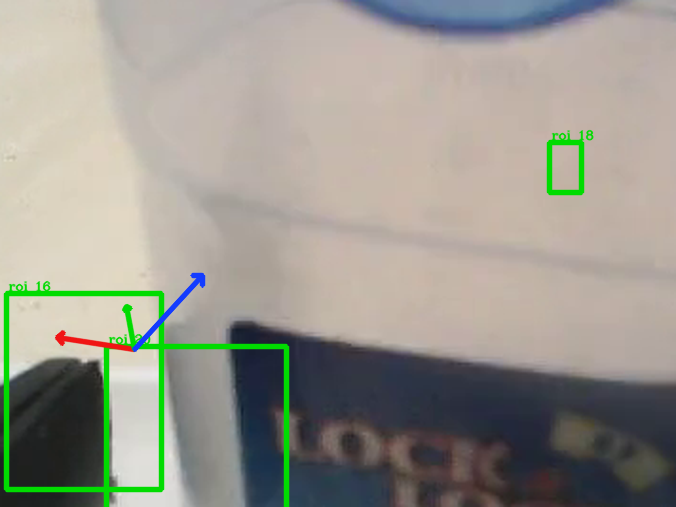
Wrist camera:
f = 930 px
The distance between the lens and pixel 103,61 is 0.471 m.
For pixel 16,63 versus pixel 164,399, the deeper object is pixel 16,63.
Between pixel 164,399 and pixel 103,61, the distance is 0.271 m.
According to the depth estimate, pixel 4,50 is 0.481 m from the camera.
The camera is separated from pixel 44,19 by 0.523 m.
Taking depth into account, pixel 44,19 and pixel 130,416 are 0.344 m apart.
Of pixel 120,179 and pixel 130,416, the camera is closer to pixel 130,416.
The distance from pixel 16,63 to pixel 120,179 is 0.142 m.
